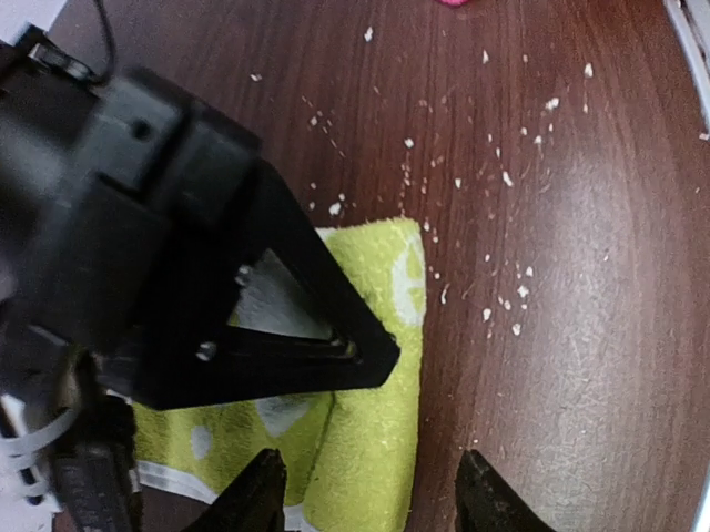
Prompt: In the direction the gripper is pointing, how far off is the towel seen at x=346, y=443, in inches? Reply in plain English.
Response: To be level with the towel, the gripper must still advance 0.9 in.

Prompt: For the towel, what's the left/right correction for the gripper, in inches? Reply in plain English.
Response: The lateral move that lines the hand up with the towel is 0.3 in left.

